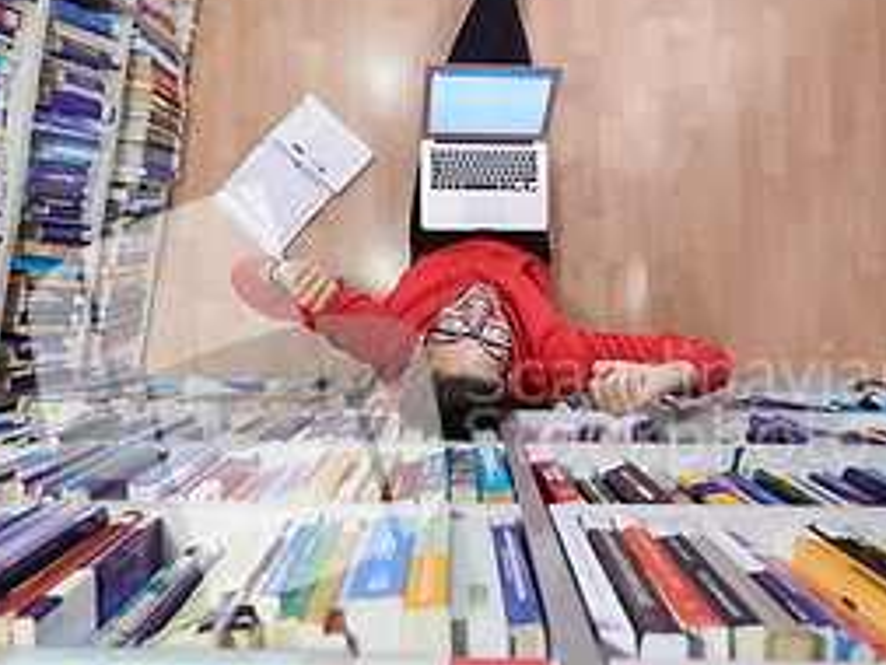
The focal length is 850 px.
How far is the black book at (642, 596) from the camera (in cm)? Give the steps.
Edge pixels: (611, 529), (668, 658)
Actual size ≈ 13.9 cm
Size in the image = sqrt((668 - 611)^2 + (658 - 529)^2) = 141 px
Distance = focal length * actual size / size in the image = 850 * 13.9 / 141 = 83.8 cm
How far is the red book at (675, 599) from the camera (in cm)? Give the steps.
Edge pixels: (638, 525), (721, 661)
Actual size ≈ 16.3 cm
Size in the image = sqrt((721 - 638)^2 + (661 - 525)^2) = 159 px
Distance = focal length * actual size / size in the image = 850 * 16.3 / 159 = 87.1 cm
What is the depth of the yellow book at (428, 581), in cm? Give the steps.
Edge pixels: (427, 503), (426, 657)
Actual size ≈ 15.2 cm
Size in the image = sqrt((427 - 426)^2 + (657 - 503)^2) = 154 px
Distance = focal length * actual size / size in the image = 850 * 15.2 / 154 = 83.9 cm
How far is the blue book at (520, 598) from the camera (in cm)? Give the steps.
Edge pixels: (509, 522), (530, 658)
Actual size ≈ 14.1 cm
Size in the image = sqrt((530 - 509)^2 + (658 - 522)^2) = 138 px
Distance = focal length * actual size / size in the image = 850 * 14.1 / 138 = 86.8 cm
